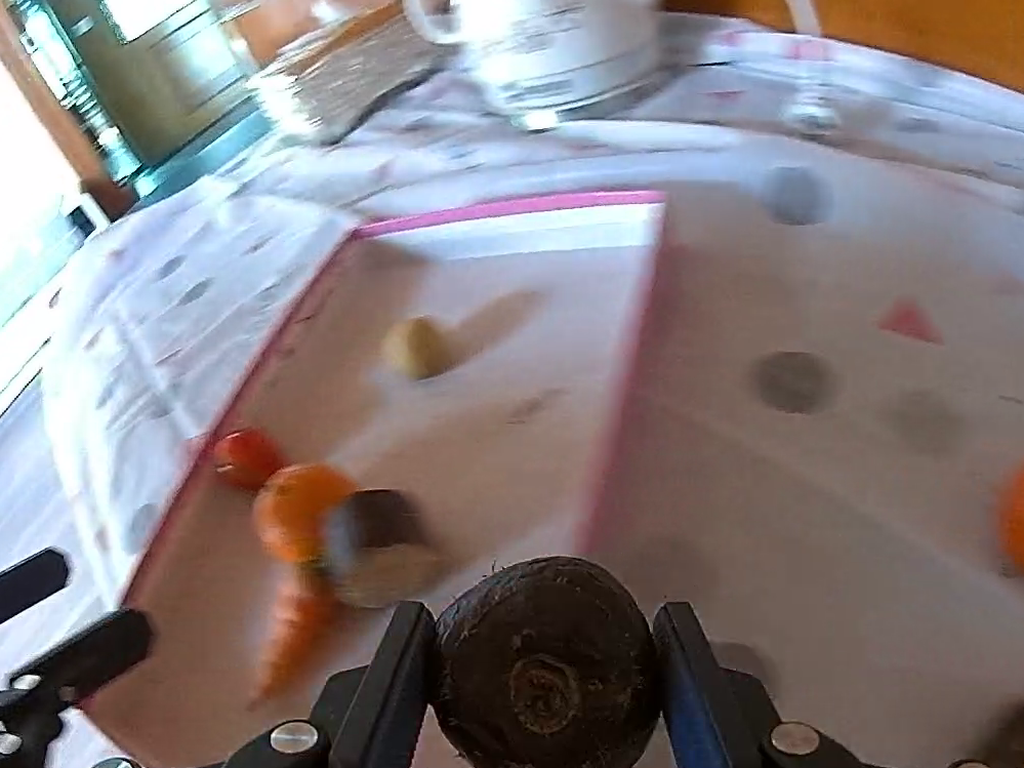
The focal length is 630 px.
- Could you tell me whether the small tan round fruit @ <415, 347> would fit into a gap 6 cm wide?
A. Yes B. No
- A.
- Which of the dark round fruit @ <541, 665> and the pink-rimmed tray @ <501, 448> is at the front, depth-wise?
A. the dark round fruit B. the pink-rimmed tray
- A.
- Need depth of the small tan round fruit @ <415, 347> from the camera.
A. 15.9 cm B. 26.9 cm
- B.
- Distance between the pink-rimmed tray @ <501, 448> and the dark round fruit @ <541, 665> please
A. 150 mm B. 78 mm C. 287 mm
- A.
